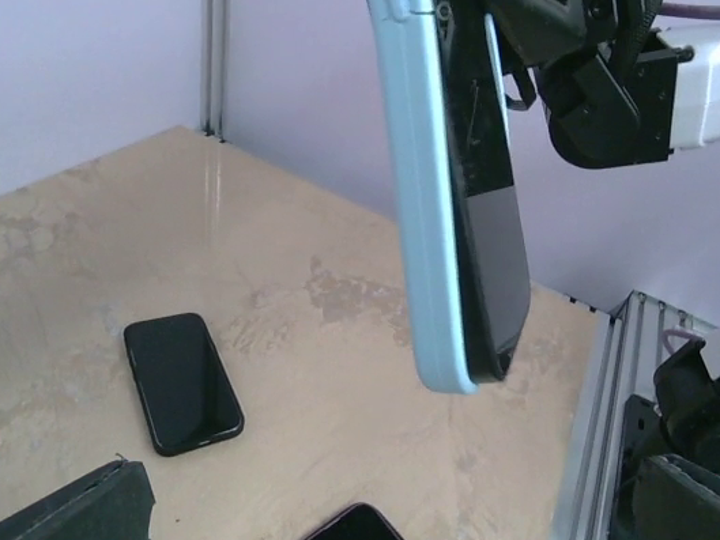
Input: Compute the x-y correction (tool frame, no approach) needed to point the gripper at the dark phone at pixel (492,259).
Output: That's 0.023 meters to the right and 0.027 meters up.
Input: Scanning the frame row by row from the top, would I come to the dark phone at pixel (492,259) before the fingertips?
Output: Yes.
